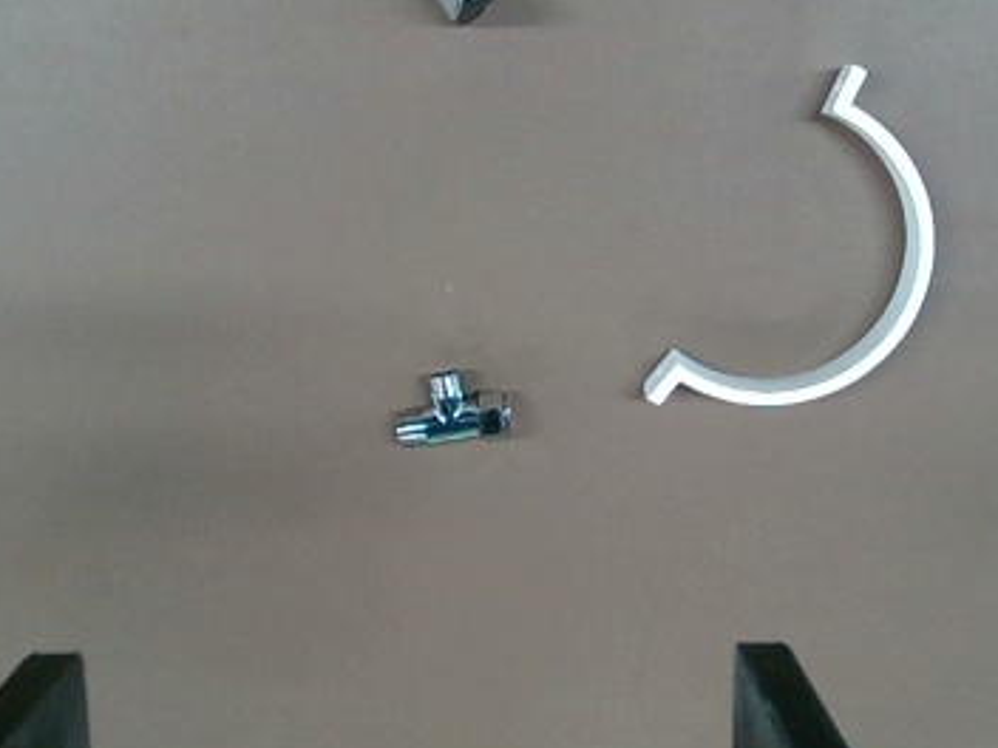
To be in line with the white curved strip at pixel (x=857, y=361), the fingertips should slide 196 mm to the right.
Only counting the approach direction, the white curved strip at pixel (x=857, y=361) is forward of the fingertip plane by 383 mm.
